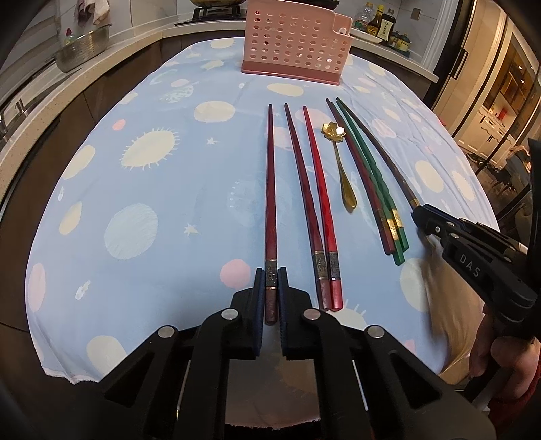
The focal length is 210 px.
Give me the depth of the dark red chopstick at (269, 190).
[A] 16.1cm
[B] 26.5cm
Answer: [A] 16.1cm
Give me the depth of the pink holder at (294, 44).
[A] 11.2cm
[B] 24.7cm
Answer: [B] 24.7cm
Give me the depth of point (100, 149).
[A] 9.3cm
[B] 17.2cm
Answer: [B] 17.2cm
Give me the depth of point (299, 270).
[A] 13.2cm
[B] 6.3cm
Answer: [A] 13.2cm
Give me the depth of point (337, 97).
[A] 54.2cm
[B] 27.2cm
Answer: [B] 27.2cm
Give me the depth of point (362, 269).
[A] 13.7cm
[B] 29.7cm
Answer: [A] 13.7cm
